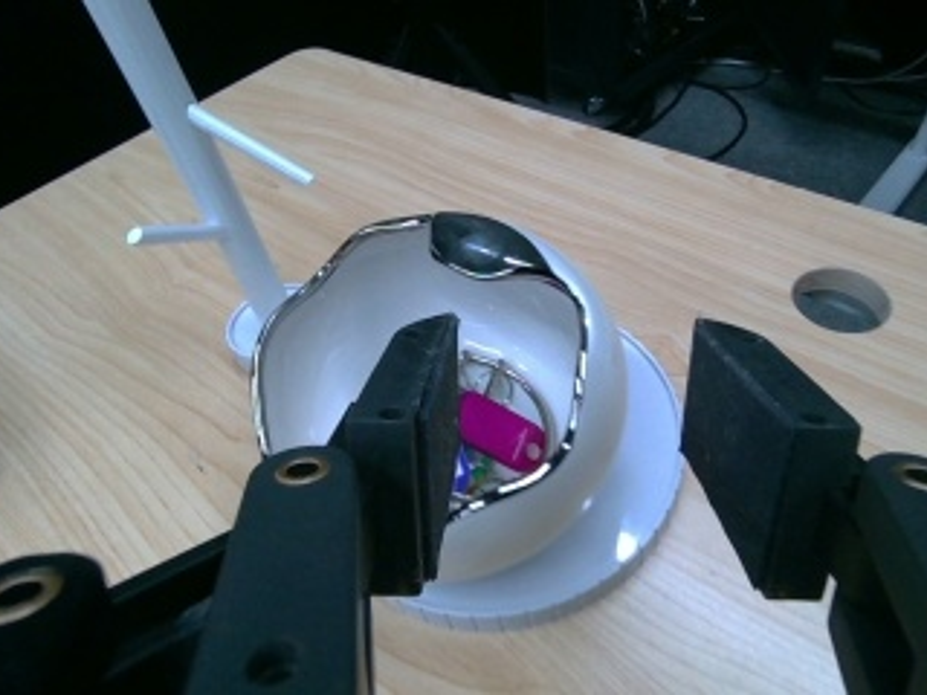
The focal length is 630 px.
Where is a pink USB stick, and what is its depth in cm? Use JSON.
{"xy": [502, 432], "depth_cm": 25.9}
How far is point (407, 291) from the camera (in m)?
0.27
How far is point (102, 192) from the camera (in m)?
0.47
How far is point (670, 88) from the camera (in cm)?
176.1
